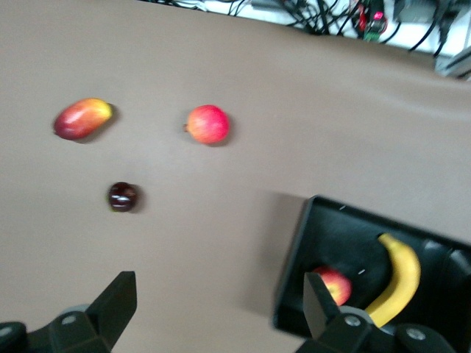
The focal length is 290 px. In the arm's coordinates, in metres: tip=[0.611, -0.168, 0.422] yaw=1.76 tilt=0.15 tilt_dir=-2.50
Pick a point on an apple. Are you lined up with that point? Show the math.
Apple: at (337, 283)
Where the gripper would land: (247, 218)
Offset right in the picture ≈ 0.161 m
Offset up in the picture ≈ -0.111 m
Picture right, in the arm's axes = (cos(yaw), sin(yaw)) = (cos(1.76), sin(1.76)) = (-0.188, 0.982)
Picture up, in the arm's axes = (-sin(yaw), cos(yaw)) = (-0.982, -0.188)
Move = offset right × picture right + offset up × picture up = 0.161 × (-0.188, 0.982) + (-0.111) × (-0.982, -0.188) = (0.079, 0.179) m
New position = tip + move = (0.611, -0.168) + (0.079, 0.179) = (0.690, 0.011) m
Length of the move = √(0.079² + 0.179²) = 0.196 m
Lined up (within 0.02 m)? 0.196 ≥ 0.02, so no
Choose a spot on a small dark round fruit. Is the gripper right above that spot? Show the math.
Small dark round fruit: at (121, 194)
Where the gripper would land: (247, 218)
Offset right in the picture ≈ -0.242 m
Offset up in the picture ≈ 0.055 m
Picture right, in the arm's axes = (cos(yaw), sin(yaw)) = (cos(1.76), sin(1.76)) = (-0.188, 0.982)
Picture up, in the arm's axes = (-sin(yaw), cos(yaw)) = (-0.982, -0.188)
Move = offset right × picture right + offset up × picture up = -0.242 × (-0.188, 0.982) + 0.055 × (-0.982, -0.188) = (-0.009, -0.248) m
New position = tip + move = (0.611, -0.168) + (-0.009, -0.248) = (0.602, -0.416) m
Length of the move = √((-0.009)² + (-0.248)²) = 0.248 m
Lined up (within 0.02 m)? 0.248 ≥ 0.02, so no
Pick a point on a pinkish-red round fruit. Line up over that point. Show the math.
Pinkish-red round fruit: at (208, 126)
Where the gripper would land: (247, 218)
Offset right in the picture ≈ -0.065 m
Offset up in the picture ≈ 0.176 m
Picture right, in the arm's axes = (cos(yaw), sin(yaw)) = (cos(1.76), sin(1.76)) = (-0.188, 0.982)
Picture up, in the arm's axes = (-sin(yaw), cos(yaw)) = (-0.982, -0.188)
Move = offset right × picture right + offset up × picture up = -0.065 × (-0.188, 0.982) + 0.176 × (-0.982, -0.188) = (-0.161, -0.097) m
New position = tip + move = (0.611, -0.168) + (-0.161, -0.097) = (0.450, -0.265) m
Length of the move = √((-0.161)² + (-0.097)²) = 0.188 m
Lined up before moving (within 0.02 m)? 0.188 ≥ 0.02, so no
